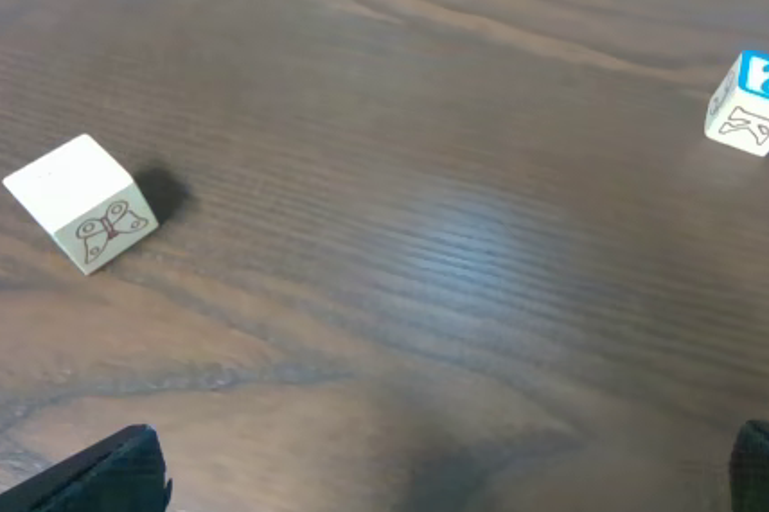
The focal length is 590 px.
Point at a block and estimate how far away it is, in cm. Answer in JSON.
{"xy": [78, 194], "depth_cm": 19.0}
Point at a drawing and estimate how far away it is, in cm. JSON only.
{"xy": [97, 230], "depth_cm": 19.7}
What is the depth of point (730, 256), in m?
0.24
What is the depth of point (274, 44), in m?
0.28
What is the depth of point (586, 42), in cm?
29.8
